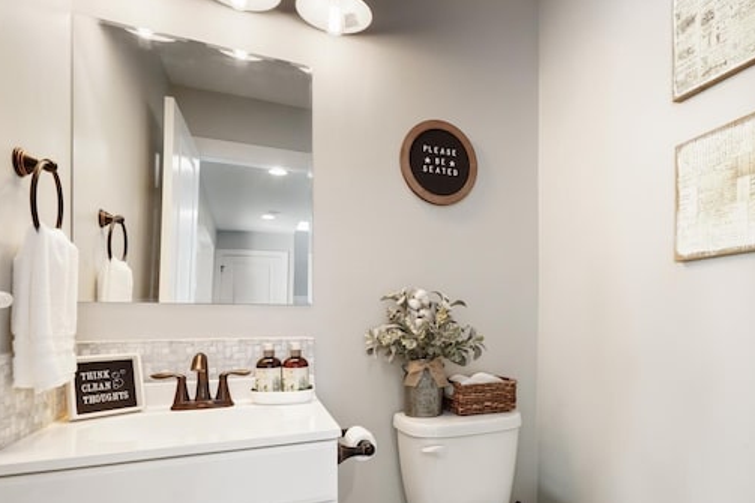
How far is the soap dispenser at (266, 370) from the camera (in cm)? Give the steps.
Endpoints: (267, 343), (267, 392)
Real span ≈ 15.1 cm
Apparent span = 392 - 343 = 49 px
Focal length ≈ 430 px
Distance = focal length * real span / apparent span = 430 * 15.1 / 49 = 132.5 cm
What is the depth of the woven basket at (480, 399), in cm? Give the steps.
Endpoints: (444, 399), (517, 393)
Real span ≈ 25.4 cm
Apparent span = sqrt((517 - 444)^2 + (399 - 393)^2) = 73 px
Distance = focal length * real span / apparent span = 430 * 25.4 / 73 = 149.6 cm
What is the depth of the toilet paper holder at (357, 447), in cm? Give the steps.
Endpoints: (337, 446), (376, 446)
Real span ≈ 10.6 cm
Apparent span = 376 - 337 = 39 px
Distance = focal length * real span / apparent span = 430 * 10.6 / 39 = 116.9 cm
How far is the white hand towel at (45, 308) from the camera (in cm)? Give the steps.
Endpoints: (46, 226), (40, 392)
Real span ≈ 34.8 cm
Apparent span = sqrt((46 - 40)^2 + (392 - 226)^2) = 166 px
Distance = focal length * real span / apparent span = 430 * 34.8 / 166 = 90.1 cm
